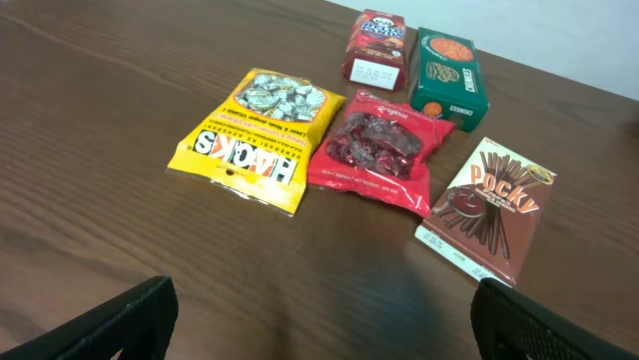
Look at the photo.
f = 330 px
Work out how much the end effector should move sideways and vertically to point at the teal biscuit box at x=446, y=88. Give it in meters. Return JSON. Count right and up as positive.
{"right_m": 0.135, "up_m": 0.007}
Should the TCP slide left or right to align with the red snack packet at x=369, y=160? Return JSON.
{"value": "right"}
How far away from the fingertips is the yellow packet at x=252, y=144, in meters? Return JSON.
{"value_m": 0.198}
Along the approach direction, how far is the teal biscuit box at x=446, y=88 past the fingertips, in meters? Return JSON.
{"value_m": 0.287}
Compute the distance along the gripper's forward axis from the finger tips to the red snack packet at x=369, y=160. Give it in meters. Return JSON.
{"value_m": 0.184}
